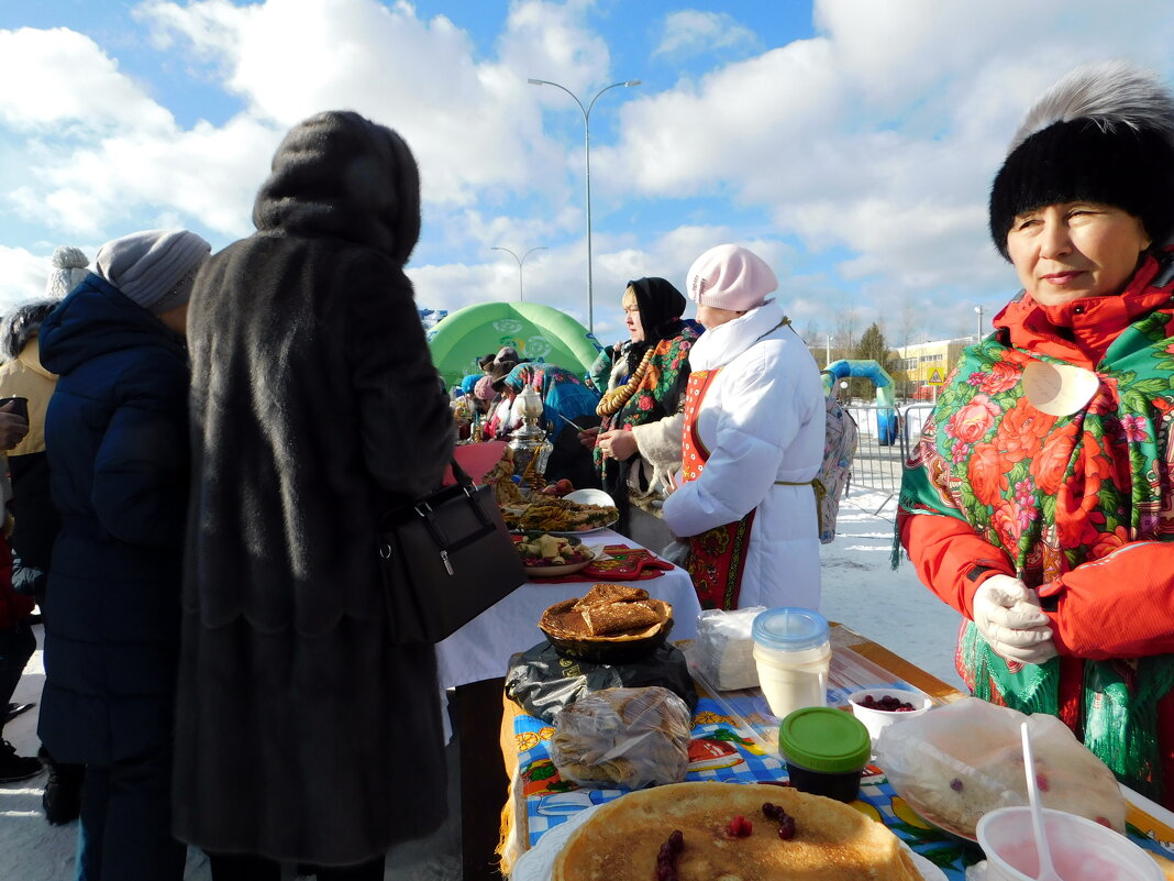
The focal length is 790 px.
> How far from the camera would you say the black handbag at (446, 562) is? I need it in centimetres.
137.8 cm.
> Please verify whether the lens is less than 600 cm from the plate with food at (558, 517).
Yes.
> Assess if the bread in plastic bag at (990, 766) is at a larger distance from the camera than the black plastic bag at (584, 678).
No.
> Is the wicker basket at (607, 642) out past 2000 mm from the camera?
No.
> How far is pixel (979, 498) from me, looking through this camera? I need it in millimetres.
1224 mm.
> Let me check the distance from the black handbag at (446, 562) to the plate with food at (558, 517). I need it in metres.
1.068 m.
